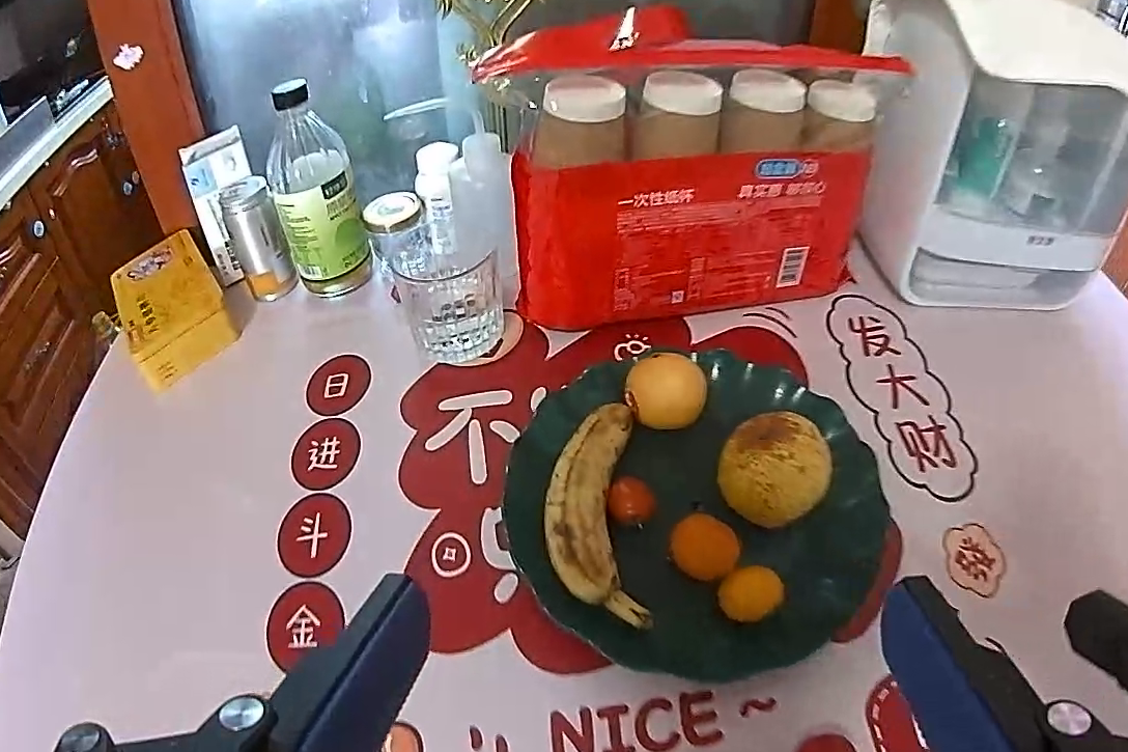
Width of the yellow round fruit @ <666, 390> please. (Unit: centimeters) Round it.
5 cm
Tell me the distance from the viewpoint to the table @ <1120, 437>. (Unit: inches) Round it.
18 in
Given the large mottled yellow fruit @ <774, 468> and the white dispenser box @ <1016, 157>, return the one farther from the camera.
The white dispenser box
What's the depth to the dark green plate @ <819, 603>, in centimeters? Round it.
34 cm
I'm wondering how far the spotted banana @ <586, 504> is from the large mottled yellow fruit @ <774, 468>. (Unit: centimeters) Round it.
11 cm
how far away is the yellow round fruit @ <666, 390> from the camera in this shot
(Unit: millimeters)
400 mm
